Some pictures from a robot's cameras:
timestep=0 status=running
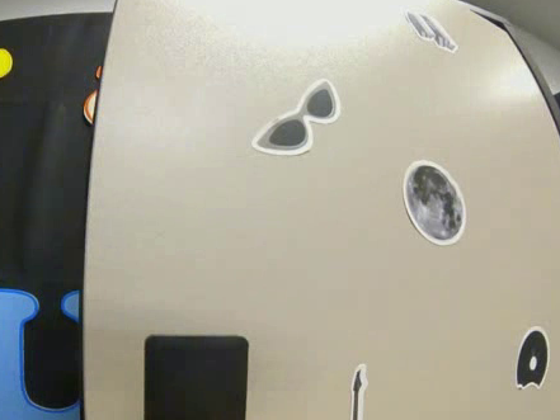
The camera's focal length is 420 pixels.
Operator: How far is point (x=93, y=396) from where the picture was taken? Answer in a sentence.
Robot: That's 12.3 cm.
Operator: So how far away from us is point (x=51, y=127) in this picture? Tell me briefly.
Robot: Roughly 64.8 cm.
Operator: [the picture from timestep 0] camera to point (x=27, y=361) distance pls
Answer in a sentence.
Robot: That's 50.3 cm.
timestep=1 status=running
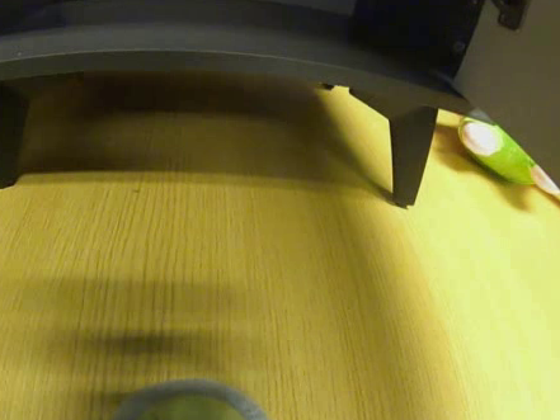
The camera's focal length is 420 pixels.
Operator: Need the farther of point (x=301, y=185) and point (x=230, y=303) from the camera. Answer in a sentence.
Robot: Point (x=301, y=185) is the farther one.
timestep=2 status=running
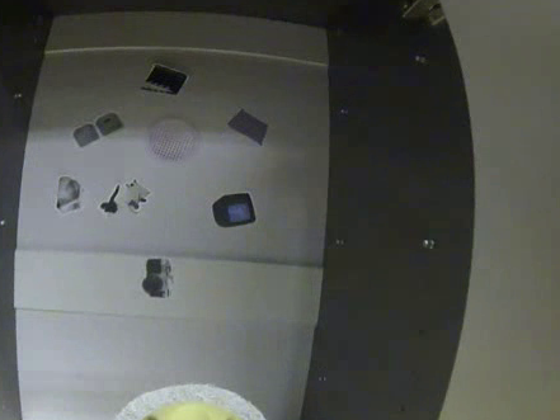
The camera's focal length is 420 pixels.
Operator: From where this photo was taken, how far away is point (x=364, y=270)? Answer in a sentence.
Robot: It's roughly 34.7 cm from the lens.
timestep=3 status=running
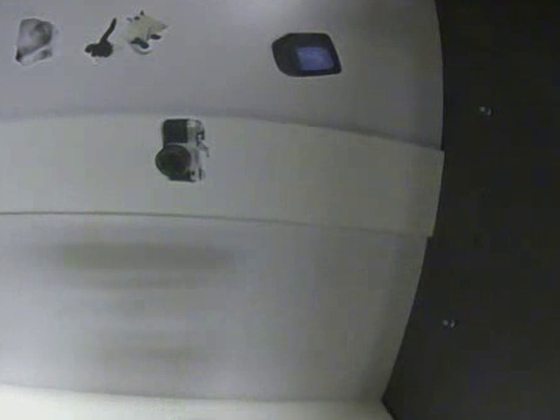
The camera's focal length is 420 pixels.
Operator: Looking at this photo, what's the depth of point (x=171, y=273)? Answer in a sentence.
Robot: The depth is 26.0 cm.
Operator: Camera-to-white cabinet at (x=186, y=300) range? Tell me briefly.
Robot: Maybe 26.4 cm.
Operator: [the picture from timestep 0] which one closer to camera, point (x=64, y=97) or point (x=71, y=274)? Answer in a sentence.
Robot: Point (x=71, y=274) sits closer.
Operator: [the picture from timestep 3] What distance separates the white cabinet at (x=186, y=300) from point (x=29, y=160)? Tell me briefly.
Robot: Approximately 15.1 cm.
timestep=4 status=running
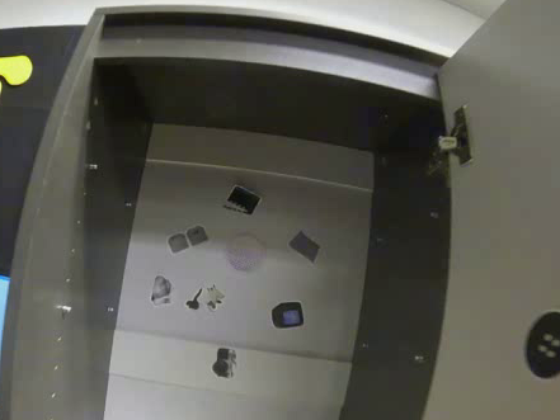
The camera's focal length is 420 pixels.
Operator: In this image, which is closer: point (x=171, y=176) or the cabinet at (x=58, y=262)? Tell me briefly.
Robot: the cabinet at (x=58, y=262)
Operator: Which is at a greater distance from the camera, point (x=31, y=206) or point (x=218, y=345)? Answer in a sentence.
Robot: My answer is point (x=218, y=345).
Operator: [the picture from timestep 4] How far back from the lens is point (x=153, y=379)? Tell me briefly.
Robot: 49.8 cm from the camera.
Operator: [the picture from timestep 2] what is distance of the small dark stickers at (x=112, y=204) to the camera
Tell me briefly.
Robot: Around 42.0 cm.
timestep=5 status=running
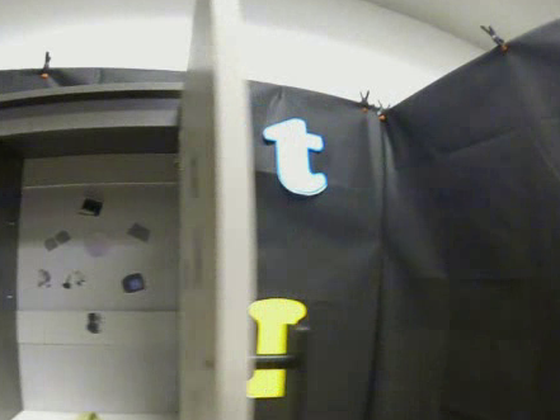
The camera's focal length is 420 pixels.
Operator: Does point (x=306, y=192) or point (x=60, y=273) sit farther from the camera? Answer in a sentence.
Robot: Point (x=306, y=192) is more distant.
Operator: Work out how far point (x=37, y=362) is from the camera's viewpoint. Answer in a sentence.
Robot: I'd say 64.8 cm.
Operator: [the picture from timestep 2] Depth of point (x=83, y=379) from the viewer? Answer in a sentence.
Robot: Its depth is about 38.2 cm.
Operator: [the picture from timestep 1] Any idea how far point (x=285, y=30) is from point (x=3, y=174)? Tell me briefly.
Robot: 25.3 cm or so.
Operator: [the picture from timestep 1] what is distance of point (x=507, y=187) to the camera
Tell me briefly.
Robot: 39.1 cm.
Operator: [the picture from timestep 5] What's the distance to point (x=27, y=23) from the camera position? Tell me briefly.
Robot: About 102.9 cm from the camera.
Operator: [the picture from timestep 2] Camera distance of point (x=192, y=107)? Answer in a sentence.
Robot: I'd estimate 45.3 cm.
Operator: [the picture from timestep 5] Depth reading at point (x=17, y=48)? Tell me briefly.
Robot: 99.7 cm from the camera.
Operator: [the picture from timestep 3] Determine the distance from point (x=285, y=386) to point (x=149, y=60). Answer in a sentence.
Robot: It comes to 28.2 cm.
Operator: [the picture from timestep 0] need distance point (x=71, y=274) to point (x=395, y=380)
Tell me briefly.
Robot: Just about 54.1 cm.
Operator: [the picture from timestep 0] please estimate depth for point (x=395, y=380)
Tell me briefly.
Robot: Roughly 18.0 cm.
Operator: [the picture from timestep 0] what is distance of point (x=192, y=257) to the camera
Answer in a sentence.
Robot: Point (x=192, y=257) sits about 15.5 cm away.
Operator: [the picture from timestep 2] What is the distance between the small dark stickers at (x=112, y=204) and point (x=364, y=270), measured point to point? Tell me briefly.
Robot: Around 26.8 cm.
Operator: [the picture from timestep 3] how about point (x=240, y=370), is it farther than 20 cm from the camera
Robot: yep
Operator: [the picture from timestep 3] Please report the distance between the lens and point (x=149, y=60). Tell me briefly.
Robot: Roughly 24.6 cm.
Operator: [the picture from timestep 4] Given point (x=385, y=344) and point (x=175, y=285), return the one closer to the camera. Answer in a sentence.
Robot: Point (x=385, y=344) is nearer the lens.
